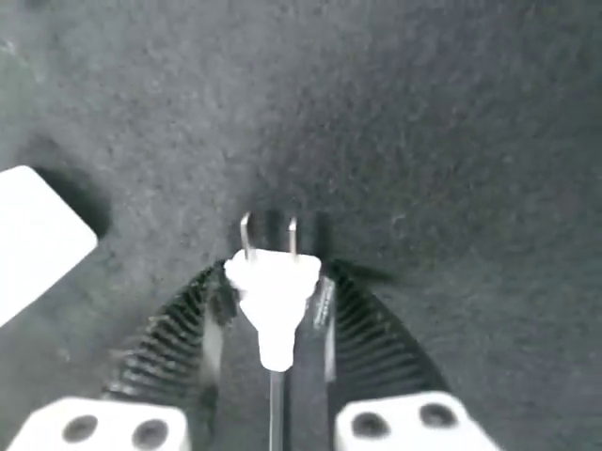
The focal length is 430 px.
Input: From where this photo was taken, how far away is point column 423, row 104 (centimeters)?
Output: It's roughly 9.9cm from the lens.
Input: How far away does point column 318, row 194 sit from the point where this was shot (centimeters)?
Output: The depth is 11.3cm.
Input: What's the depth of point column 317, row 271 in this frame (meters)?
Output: The camera is 0.117m from point column 317, row 271.
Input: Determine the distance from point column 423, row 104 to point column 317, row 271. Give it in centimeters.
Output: About 5.1cm.
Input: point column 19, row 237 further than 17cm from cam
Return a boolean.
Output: False
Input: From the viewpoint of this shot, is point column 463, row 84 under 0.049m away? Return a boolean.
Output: False
